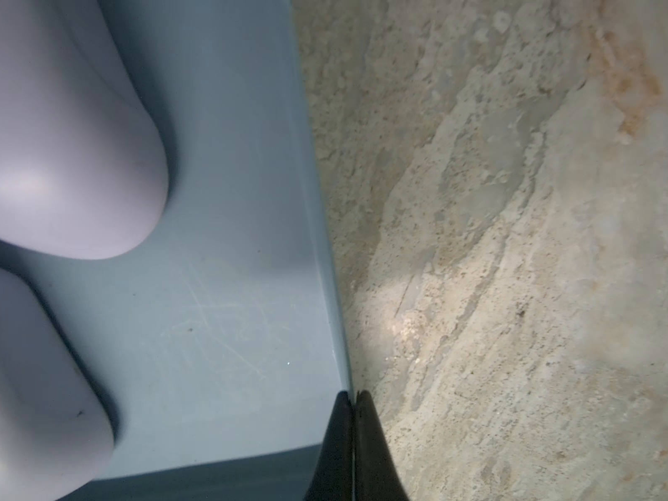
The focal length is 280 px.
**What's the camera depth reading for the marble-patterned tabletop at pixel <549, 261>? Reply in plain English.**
Roughly 12.1 centimeters.

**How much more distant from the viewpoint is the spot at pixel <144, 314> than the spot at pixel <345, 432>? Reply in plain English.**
My estimate is 4.1 centimeters.

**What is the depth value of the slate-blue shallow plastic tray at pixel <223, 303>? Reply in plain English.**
Somewhere near 11.7 centimeters.

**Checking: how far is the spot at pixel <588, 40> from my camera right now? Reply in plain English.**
About 9.7 centimeters from the camera.

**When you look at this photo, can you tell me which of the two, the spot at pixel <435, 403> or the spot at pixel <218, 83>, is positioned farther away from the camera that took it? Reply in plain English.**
the spot at pixel <435, 403>

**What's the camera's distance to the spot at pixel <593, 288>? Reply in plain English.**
Looks like 12.6 centimeters.

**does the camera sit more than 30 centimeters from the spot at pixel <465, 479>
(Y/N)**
N

